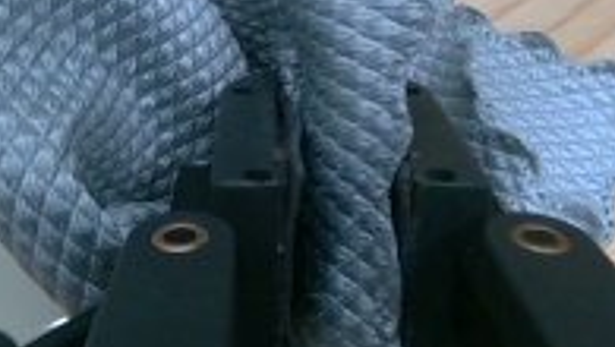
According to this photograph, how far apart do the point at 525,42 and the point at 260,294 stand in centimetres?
7.1

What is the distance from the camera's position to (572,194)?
0.102m

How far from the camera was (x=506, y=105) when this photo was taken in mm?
110

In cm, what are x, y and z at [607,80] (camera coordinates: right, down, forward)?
(4.9, -1.5, 11.5)

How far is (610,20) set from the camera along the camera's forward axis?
0.134m

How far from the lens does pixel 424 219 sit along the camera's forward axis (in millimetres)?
77

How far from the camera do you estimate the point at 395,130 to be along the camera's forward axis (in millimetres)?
83

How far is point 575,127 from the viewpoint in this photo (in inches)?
4.24

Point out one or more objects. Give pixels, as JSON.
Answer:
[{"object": "grey quilted cloth", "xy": [105, 11]}]

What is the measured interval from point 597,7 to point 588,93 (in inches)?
1.29

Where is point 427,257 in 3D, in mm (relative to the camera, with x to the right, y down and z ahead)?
(13, 9, 78)

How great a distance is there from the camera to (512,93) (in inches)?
4.39

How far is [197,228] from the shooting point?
7.2 centimetres
